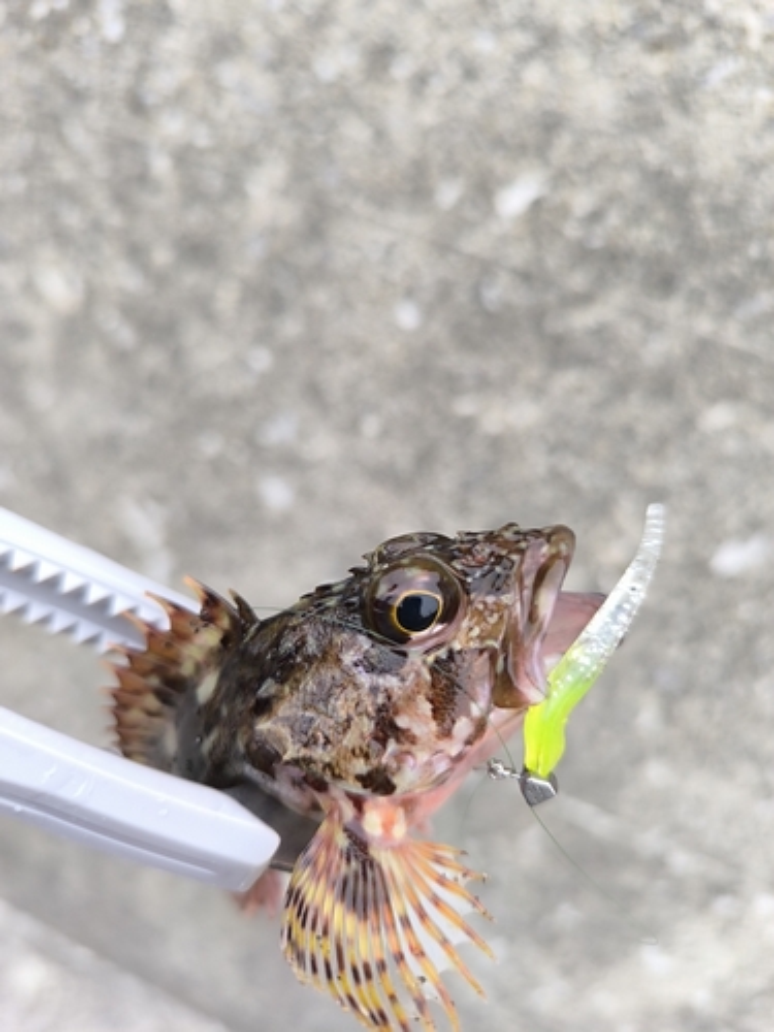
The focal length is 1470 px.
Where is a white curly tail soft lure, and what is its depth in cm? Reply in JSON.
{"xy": [583, 667], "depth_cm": 19.7}
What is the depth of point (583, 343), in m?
0.268
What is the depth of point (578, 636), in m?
0.197
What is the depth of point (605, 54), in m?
0.246
